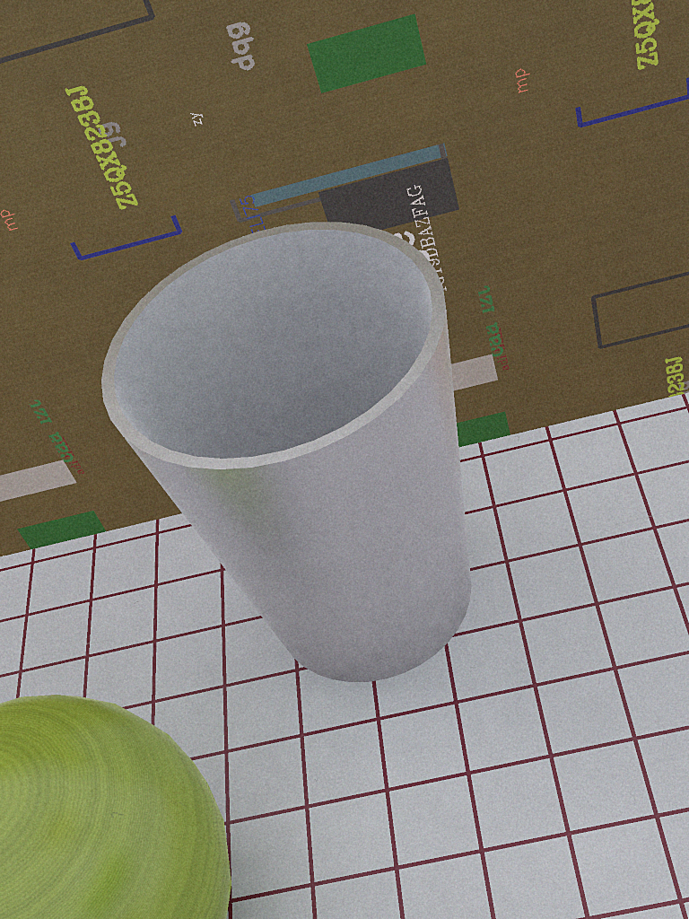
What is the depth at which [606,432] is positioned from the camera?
377mm

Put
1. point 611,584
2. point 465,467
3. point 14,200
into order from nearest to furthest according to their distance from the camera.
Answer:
point 611,584, point 465,467, point 14,200

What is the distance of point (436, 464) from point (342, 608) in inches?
1.75

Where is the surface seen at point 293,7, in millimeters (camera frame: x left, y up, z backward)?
(25, 226, -637)

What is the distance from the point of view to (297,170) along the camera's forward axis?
704mm

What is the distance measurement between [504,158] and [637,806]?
1.582 feet

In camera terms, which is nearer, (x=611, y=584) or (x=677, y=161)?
(x=611, y=584)

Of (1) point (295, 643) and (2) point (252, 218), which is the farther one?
(2) point (252, 218)

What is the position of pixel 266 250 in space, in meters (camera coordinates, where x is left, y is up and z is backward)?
(0.019, 0.052, -0.315)

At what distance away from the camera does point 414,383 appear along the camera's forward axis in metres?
0.265

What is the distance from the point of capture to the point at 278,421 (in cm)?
34.5

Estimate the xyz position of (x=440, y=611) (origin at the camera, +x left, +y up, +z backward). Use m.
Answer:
(-0.025, -0.039, -0.328)

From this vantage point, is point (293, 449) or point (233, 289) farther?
point (233, 289)

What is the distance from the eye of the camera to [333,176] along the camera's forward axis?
70.9cm

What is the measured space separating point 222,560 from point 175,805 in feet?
0.213

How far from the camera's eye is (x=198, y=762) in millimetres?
335

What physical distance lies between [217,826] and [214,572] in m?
0.112

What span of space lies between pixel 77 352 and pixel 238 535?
524mm

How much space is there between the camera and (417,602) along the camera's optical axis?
0.317 metres

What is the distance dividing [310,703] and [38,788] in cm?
10.0

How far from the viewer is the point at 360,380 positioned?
338 mm

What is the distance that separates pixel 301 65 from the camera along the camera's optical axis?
2.164 ft

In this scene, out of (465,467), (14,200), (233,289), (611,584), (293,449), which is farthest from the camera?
(14,200)
